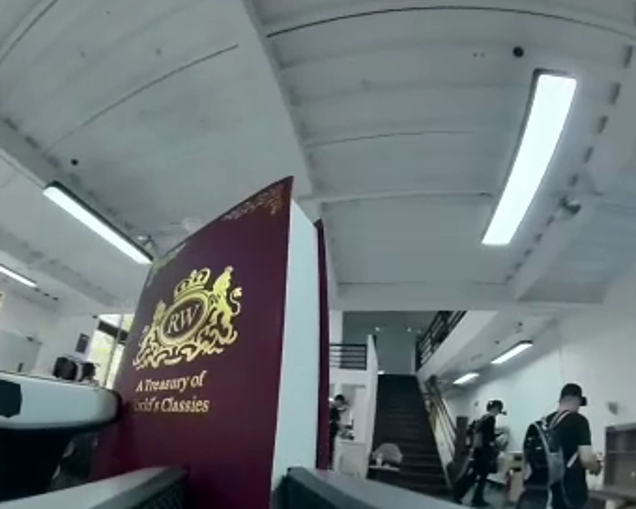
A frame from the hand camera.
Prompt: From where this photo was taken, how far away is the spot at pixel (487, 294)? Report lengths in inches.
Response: approximately 129.9 in

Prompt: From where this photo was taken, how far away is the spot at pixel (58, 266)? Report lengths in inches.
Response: approximately 125.1 in

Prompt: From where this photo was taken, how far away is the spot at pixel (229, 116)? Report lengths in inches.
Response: approximately 69.2 in

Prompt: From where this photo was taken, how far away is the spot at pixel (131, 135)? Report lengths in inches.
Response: approximately 69.4 in

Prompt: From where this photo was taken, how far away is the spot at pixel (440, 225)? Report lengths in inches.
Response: approximately 103.1 in

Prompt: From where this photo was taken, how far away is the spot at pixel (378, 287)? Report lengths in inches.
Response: approximately 141.5 in

